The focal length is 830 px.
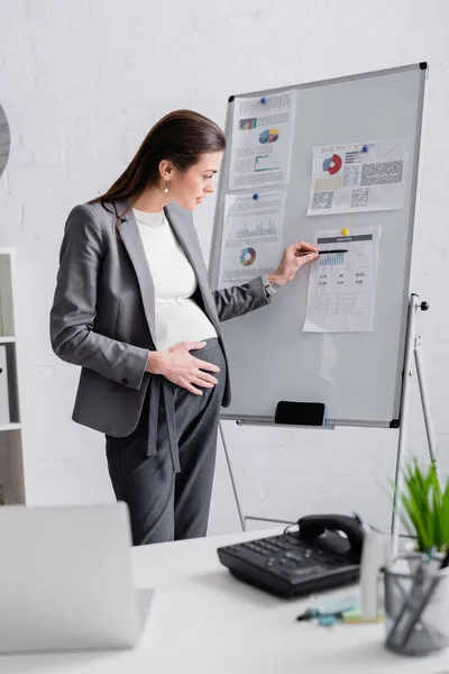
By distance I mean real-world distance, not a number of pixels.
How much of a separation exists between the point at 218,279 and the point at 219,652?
5.62ft

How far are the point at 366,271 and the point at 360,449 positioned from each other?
3.74 ft

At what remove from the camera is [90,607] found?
0.92 m

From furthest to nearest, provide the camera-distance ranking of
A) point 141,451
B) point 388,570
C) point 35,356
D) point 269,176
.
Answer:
point 35,356
point 269,176
point 141,451
point 388,570

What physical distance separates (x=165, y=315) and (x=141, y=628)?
1.18 m

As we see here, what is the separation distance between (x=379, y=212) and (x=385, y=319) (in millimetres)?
300

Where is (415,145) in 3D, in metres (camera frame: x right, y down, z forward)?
(0.52, -0.52, 2.26)

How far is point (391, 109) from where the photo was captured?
2.31 metres

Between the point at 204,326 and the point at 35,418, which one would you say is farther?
the point at 35,418

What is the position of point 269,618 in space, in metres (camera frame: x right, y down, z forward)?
(0.06, 0.34, 1.02)

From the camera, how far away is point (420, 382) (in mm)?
2240

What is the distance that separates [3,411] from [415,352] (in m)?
1.50

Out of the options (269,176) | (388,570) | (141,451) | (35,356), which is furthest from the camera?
(35,356)

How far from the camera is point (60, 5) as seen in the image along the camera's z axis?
123 inches

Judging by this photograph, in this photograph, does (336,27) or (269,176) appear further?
(336,27)

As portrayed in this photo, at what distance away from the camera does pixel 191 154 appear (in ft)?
6.86

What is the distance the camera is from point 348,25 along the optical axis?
3.19 metres

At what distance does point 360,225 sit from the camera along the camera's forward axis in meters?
2.32

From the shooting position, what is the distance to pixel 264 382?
7.97 ft

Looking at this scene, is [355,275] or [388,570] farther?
[355,275]

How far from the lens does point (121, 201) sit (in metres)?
2.12

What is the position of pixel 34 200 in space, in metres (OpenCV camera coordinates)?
(-0.72, -0.52, 3.16)

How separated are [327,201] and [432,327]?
98cm
